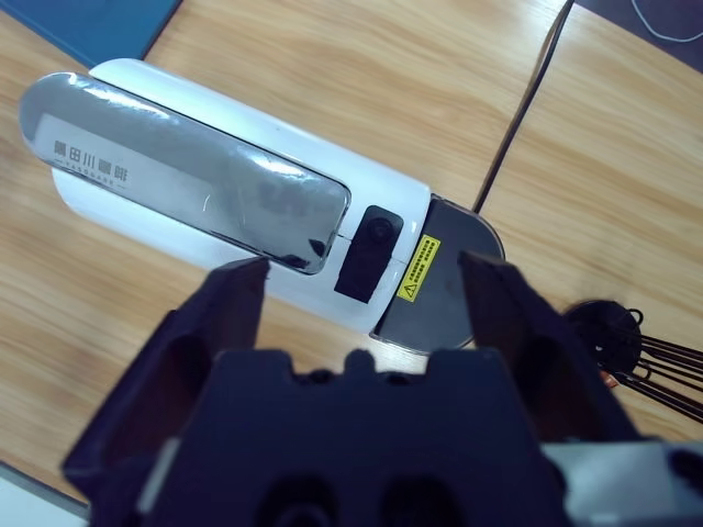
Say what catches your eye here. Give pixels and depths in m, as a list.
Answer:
- yellow warning label (419, 268): 0.217 m
- silver lid (187, 165): 0.158 m

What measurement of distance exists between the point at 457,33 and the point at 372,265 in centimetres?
35.6

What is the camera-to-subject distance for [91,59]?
1.179ft

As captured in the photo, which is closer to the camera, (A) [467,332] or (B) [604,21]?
(A) [467,332]

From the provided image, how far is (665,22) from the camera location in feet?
1.214

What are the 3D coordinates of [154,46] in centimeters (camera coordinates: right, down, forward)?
(-23.4, -26.3, 36.3)

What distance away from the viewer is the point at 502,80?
37.1cm

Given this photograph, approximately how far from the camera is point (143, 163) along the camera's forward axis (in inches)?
6.19

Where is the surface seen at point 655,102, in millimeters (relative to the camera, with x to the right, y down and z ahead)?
(349, -207, 373)

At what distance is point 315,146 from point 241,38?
0.299 meters

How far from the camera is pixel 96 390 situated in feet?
1.280

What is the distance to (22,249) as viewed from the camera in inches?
14.86

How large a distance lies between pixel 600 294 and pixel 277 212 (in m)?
0.405

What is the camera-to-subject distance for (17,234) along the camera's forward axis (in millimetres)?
376

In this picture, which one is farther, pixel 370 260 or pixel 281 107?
pixel 281 107

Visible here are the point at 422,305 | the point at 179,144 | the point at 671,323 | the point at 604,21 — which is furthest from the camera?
the point at 671,323

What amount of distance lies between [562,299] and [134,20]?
59.3 cm

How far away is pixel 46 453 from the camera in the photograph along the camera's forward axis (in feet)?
1.297
